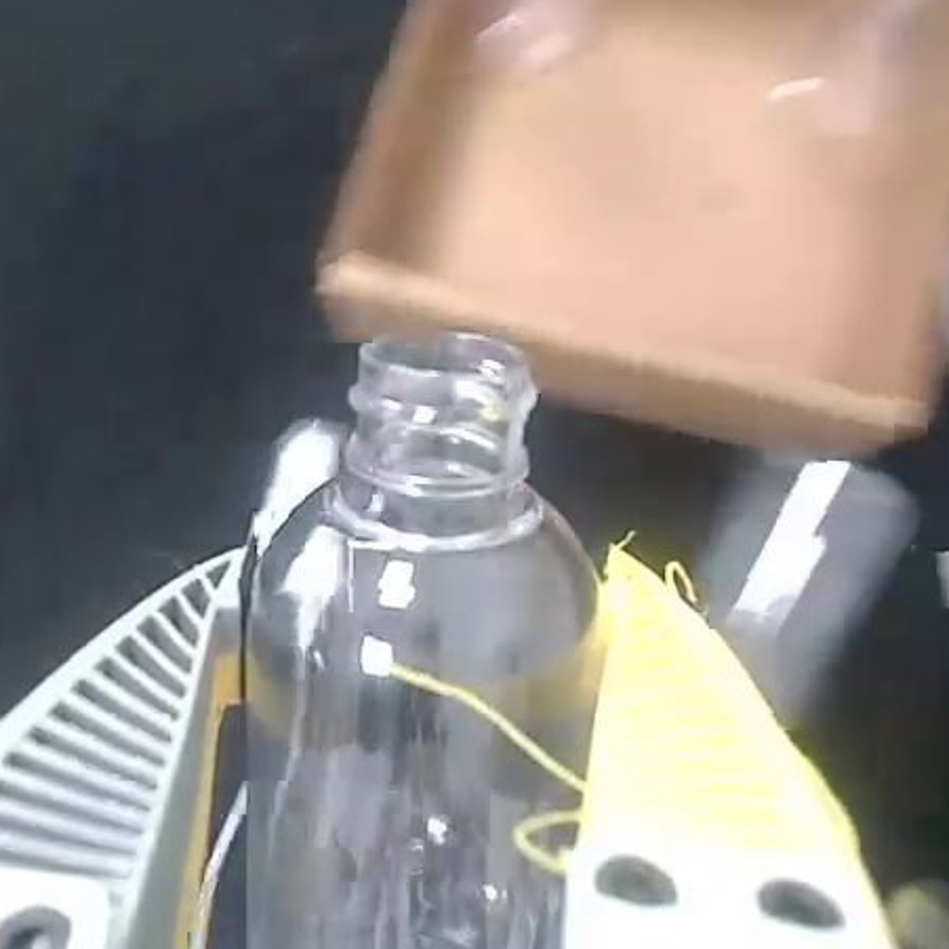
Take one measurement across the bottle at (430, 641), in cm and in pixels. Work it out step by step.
Real size ~ 4.4 cm
Opposite edges: (247, 641), (598, 641)
Size in the image = 598 - 247 = 351 px
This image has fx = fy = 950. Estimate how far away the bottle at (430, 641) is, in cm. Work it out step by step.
Distance = focal length * real size / size in the image = 950 * 4.4 / 351 = 11.9 cm
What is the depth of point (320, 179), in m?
0.321
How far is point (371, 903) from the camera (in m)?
0.116
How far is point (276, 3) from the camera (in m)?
0.336
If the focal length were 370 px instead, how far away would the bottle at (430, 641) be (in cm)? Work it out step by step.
Distance = focal length * real size / size in the image = 370 * 4.4 / 351 = 4.6 cm
